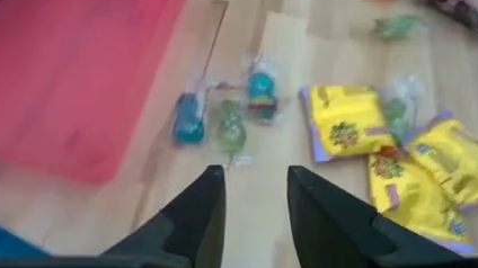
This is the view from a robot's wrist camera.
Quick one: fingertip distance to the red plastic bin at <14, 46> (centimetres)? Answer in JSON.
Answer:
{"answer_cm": 31.0}
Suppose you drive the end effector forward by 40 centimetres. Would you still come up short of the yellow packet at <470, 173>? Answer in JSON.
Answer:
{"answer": false}
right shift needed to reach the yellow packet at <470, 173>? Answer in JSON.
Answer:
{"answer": true}
